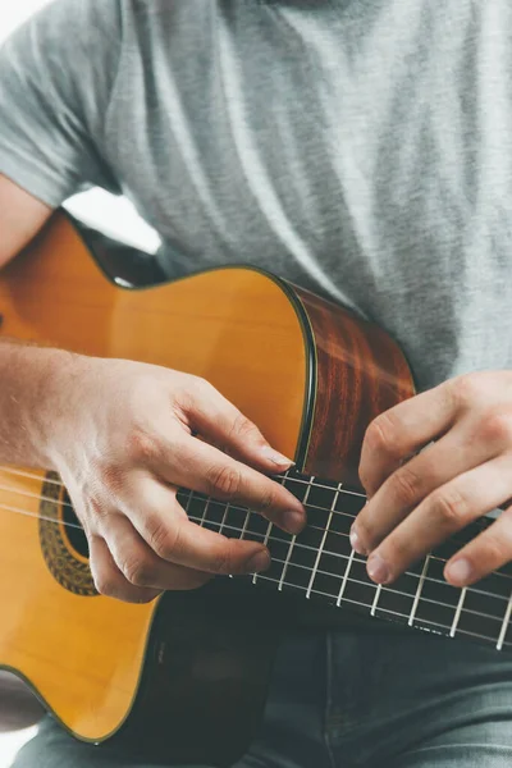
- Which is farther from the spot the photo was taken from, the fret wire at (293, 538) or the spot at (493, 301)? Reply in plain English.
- Of the fret wire at (293, 538) and the spot at (493, 301), the camera is farther from the spot at (493, 301).
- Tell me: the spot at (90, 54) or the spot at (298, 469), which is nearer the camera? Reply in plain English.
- Between the spot at (90, 54) and the spot at (298, 469), the lens is nearest to the spot at (298, 469).
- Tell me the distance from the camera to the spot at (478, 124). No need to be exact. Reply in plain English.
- In camera coordinates, the spot at (478, 124) has a depth of 0.61 m.
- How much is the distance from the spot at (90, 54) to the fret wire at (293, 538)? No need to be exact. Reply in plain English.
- As the crow flies, the spot at (90, 54) to the fret wire at (293, 538) is 0.37 m.
